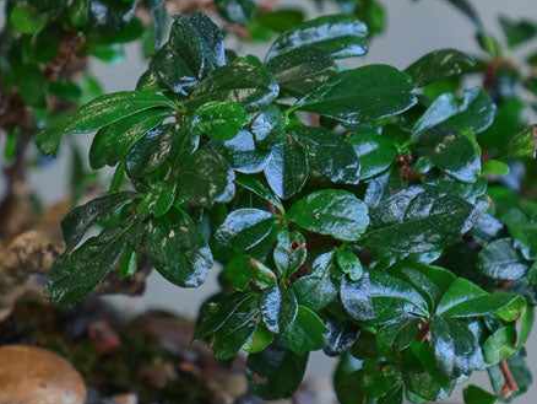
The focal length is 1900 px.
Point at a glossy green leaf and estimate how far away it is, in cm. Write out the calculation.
Location: (362, 95)
Endpoints: (299, 103), (411, 87)
Apparent span = √((411 - 299)² + (103 - 87)²) = 113 px
Physical span ≈ 2.9 cm
Depth = focal length × physical span / apparent span = 1900 × 2.9 / 113 = 48.8 cm
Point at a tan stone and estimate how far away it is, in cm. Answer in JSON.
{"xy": [32, 386], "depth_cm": 56.6}
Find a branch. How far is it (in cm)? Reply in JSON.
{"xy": [31, 264], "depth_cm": 58.9}
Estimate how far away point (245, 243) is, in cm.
48.5
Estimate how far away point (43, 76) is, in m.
0.589
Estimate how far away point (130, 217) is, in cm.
49.0
